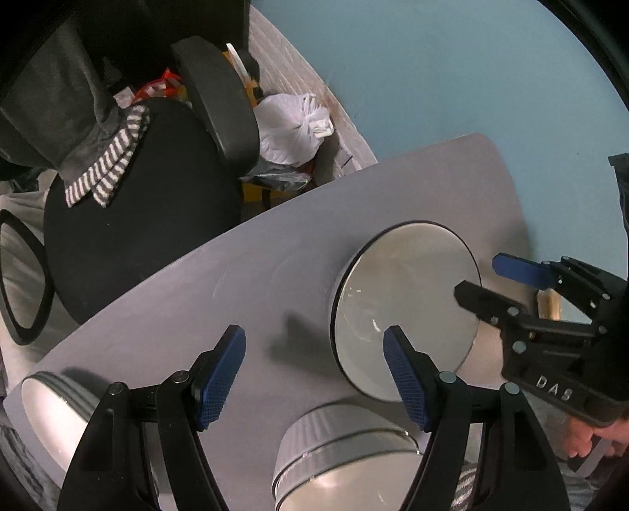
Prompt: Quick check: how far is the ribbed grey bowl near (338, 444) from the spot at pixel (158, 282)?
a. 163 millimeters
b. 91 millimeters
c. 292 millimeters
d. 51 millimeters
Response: a

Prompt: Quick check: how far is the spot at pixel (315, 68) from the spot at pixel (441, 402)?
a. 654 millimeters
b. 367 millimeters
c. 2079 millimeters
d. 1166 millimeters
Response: a

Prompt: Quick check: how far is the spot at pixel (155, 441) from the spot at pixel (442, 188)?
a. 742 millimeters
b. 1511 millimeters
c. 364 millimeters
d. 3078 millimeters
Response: c

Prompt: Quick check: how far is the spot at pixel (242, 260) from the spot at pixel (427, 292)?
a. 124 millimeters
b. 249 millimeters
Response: a

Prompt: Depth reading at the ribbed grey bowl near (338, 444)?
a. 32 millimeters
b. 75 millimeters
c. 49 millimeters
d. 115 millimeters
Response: d

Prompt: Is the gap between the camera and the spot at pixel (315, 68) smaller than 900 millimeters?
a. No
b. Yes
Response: b

